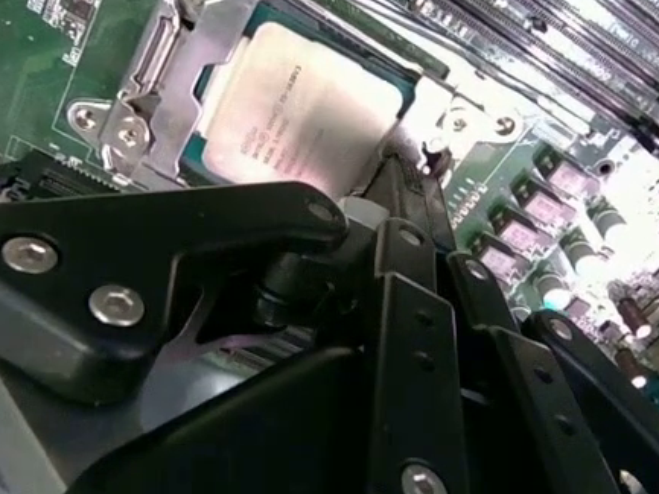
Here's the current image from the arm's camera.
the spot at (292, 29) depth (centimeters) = 14
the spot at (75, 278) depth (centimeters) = 8
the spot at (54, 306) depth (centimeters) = 7
